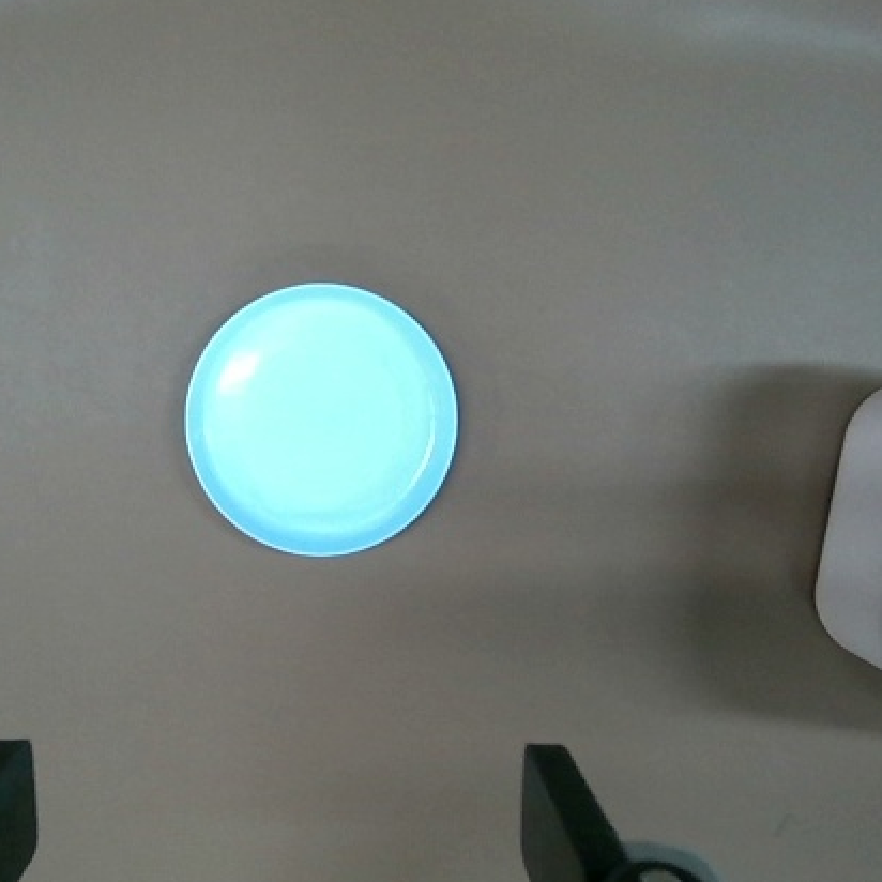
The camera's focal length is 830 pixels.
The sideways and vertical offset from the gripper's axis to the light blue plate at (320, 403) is 2mm to the right and 77mm up.
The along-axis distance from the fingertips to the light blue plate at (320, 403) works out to 424mm.
